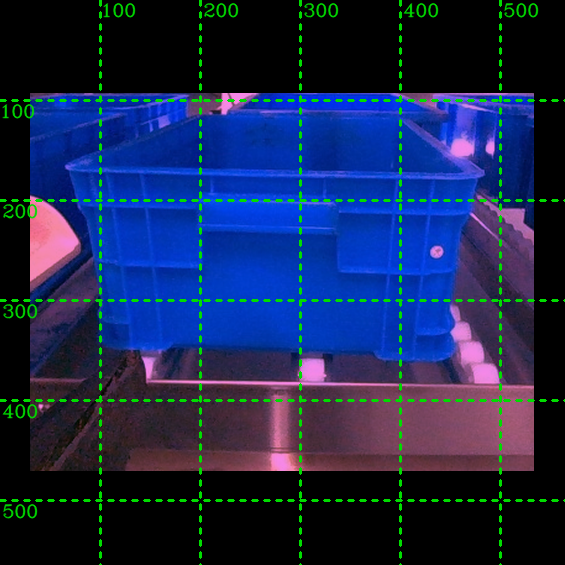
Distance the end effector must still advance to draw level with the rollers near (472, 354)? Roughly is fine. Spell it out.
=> ten inches
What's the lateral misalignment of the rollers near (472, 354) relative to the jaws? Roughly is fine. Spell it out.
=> right by five inches
